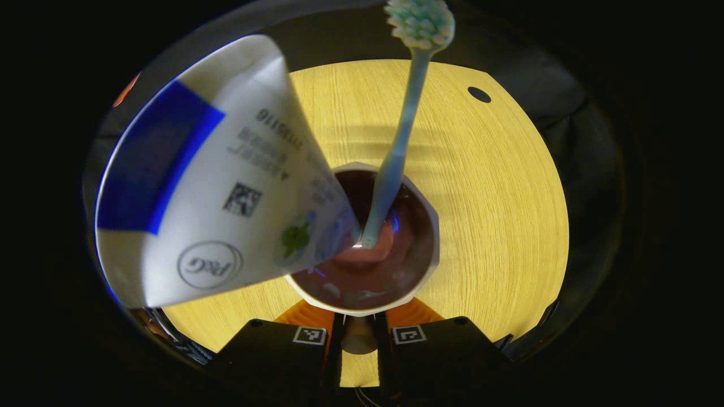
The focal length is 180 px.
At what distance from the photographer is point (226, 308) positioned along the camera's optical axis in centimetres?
25.8

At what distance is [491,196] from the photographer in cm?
29.9

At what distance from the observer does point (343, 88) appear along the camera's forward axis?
0.310 m

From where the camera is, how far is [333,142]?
0.298 meters

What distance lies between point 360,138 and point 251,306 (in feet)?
1.404

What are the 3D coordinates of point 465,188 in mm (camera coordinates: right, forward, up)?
(196, 298, 40)

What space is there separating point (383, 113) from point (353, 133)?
8.0 centimetres

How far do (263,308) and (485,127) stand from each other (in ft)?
2.171

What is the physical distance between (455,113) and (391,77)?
17.7 cm

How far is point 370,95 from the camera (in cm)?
31.1

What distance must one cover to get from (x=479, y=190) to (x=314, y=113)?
0.367 metres

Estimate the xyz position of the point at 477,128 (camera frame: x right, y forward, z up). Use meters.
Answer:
(0.269, 0.314, 0.207)

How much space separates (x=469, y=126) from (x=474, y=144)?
2.19 inches

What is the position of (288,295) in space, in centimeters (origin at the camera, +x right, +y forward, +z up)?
(-13.0, 27.2, -18.0)

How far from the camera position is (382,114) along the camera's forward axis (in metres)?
0.307

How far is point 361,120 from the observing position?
30.5 centimetres

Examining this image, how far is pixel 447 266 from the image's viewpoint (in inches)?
11.01

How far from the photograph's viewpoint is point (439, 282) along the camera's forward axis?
0.276m
